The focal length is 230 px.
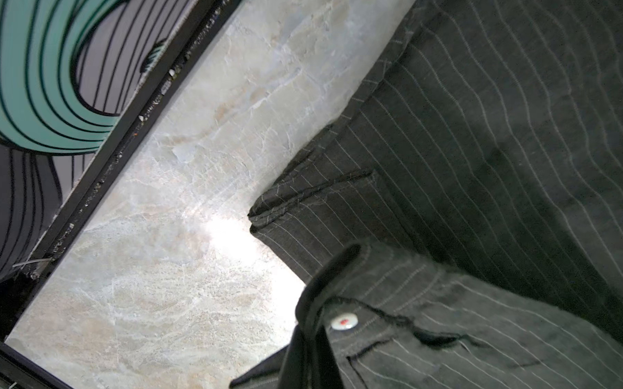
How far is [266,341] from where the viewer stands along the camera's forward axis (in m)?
0.23

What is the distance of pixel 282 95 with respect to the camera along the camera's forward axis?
16.9cm

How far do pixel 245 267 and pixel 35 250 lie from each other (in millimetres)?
187

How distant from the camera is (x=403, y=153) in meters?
0.17

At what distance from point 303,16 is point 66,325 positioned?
1.133 ft

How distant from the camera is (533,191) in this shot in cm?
16.4

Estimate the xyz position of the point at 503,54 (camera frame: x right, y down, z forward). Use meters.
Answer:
(0.121, -0.082, 0.150)

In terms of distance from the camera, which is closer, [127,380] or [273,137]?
[273,137]

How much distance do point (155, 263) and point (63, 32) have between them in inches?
6.49

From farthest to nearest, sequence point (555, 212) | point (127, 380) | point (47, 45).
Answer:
point (127, 380), point (555, 212), point (47, 45)

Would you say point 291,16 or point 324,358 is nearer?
point 324,358

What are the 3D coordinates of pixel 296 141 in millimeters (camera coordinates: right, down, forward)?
(-12, -38, 176)

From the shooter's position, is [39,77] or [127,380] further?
[127,380]

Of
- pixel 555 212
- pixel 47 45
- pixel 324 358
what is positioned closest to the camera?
pixel 324 358

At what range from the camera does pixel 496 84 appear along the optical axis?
6.06 inches

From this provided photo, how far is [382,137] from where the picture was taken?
17.1cm

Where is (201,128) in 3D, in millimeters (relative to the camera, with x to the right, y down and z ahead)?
(-85, -47, 176)

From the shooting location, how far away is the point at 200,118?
0.17 m

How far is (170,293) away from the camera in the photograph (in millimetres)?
213

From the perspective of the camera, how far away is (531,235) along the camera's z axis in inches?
6.60

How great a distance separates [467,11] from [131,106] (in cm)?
24.0
